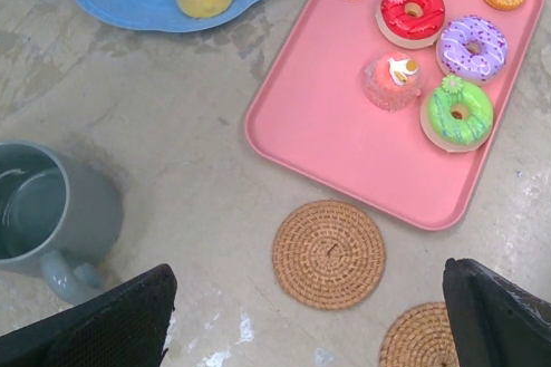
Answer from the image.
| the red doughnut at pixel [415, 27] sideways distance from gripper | Right: 79 millimeters |
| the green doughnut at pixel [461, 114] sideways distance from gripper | Right: 118 millimeters |
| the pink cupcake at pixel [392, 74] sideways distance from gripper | Right: 54 millimeters |
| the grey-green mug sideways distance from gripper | Left: 259 millimeters |
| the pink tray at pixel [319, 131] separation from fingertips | 320 millimeters |
